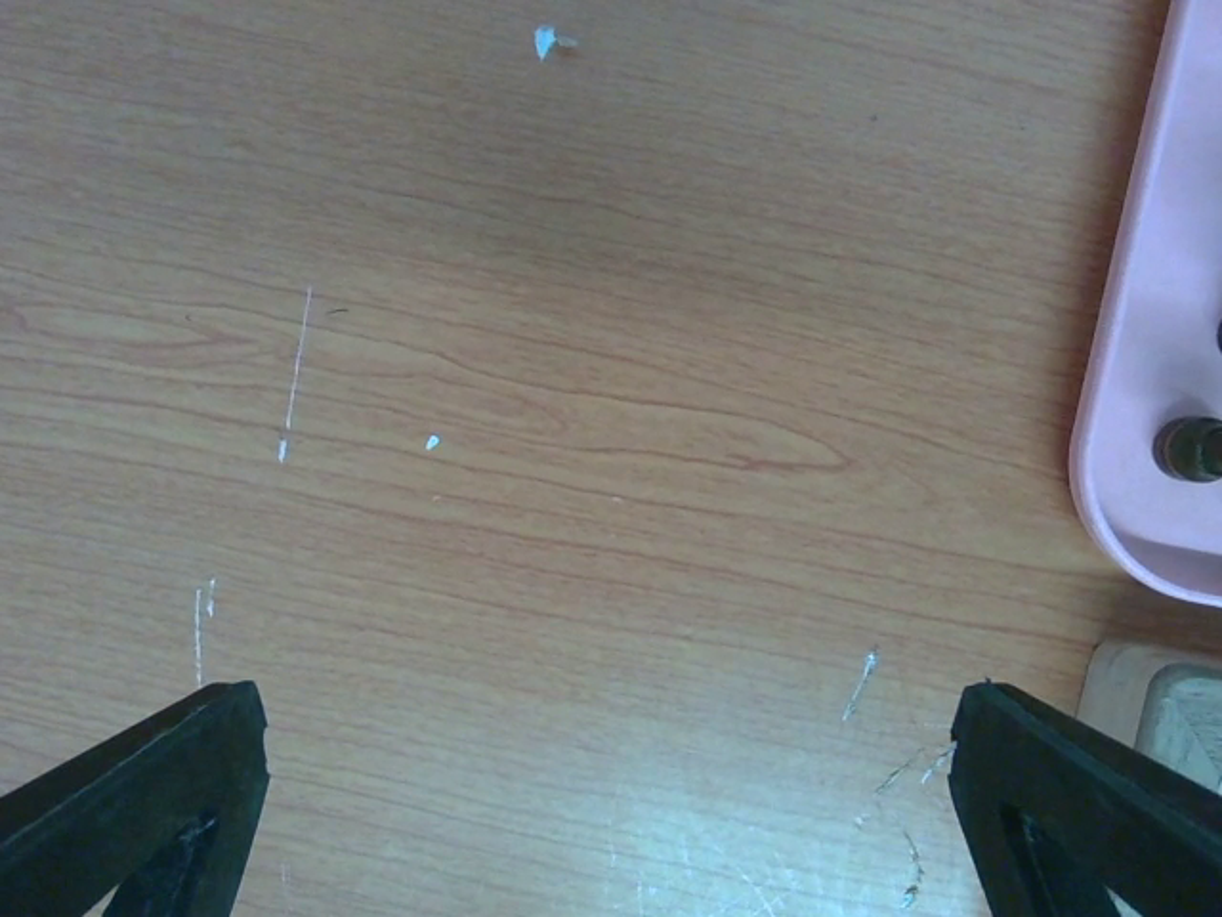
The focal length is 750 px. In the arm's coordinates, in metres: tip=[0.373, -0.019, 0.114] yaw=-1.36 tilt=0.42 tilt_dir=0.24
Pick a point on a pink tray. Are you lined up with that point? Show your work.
Pink tray: pixel (1156, 358)
Going straight down, the gripper lands at: (615, 587)
Error right in the image ≈ 0.135 m
Error up in the image ≈ 0.058 m
Image right, in the arm's axes = (cos(yaw), sin(yaw)) = (cos(-1.36), sin(-1.36)) = (0.209, -0.978)
Image up, in the arm's axes = (-sin(yaw), cos(yaw)) = (0.978, 0.209)
Move = error right · image right + error up · image up = 0.135 · (0.209, -0.978) + 0.058 · (0.978, 0.209) = (0.085, -0.120) m
Target = tip + move = (0.373, -0.019) + (0.085, -0.120) = (0.458, -0.139) m
Distance to move = √(0.085² + (-0.120)²) = 0.147 m
Lined up (within 0.02 m)? 0.147 ≥ 0.02, so no
